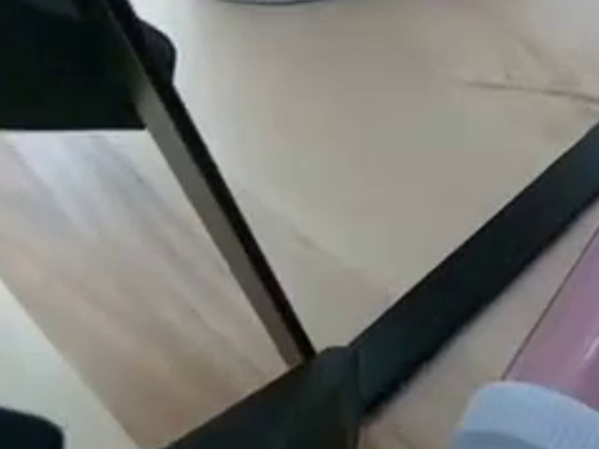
* **depth reading for pixel [469, 244]:** 0.15 meters
* **depth reading for pixel [419, 257]:** 0.15 meters
* **depth reading for pixel [281, 121]:** 0.19 meters
* **depth reading for pixel [535, 184]:** 0.15 meters
* **depth reading for pixel [512, 395]:** 0.10 meters
* **depth reading for pixel [510, 314]:** 0.13 meters
